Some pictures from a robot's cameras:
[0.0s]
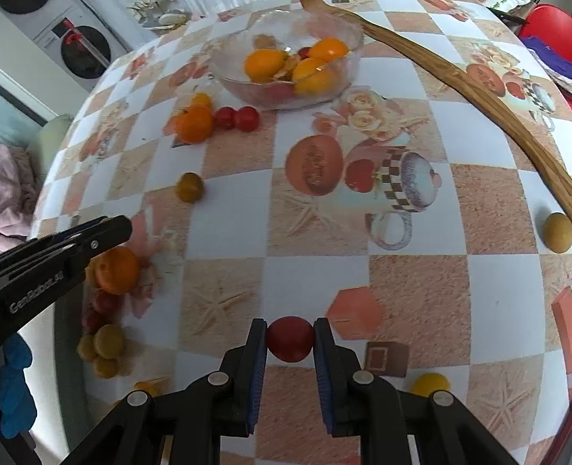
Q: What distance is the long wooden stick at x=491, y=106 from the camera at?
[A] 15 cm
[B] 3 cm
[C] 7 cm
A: A
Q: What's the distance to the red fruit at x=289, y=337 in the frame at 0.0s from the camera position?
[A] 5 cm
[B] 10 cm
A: B
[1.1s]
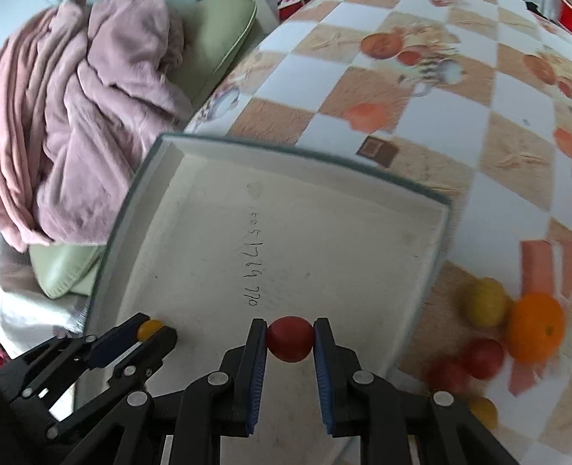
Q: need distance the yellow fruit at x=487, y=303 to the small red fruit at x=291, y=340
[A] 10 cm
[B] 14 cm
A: A
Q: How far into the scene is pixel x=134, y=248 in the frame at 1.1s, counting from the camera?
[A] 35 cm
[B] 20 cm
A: B
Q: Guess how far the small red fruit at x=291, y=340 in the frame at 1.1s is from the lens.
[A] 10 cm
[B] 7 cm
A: A
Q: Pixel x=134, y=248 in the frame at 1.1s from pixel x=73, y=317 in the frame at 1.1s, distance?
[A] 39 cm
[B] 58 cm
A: B
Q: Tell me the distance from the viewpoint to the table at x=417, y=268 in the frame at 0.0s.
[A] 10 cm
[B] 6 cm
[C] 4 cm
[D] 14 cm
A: D
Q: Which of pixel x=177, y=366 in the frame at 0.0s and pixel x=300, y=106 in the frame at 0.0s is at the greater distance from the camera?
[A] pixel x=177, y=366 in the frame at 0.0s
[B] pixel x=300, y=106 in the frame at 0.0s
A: B
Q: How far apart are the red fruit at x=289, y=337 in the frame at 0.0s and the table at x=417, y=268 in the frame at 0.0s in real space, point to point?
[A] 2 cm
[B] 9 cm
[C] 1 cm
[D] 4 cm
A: B
